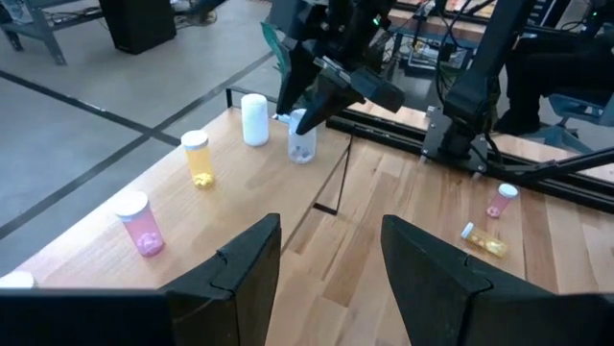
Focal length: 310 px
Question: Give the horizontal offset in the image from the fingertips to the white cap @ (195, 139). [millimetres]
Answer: Left: 128 mm.

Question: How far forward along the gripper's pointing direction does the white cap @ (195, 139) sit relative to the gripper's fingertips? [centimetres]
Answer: Roughly 21.7 cm.

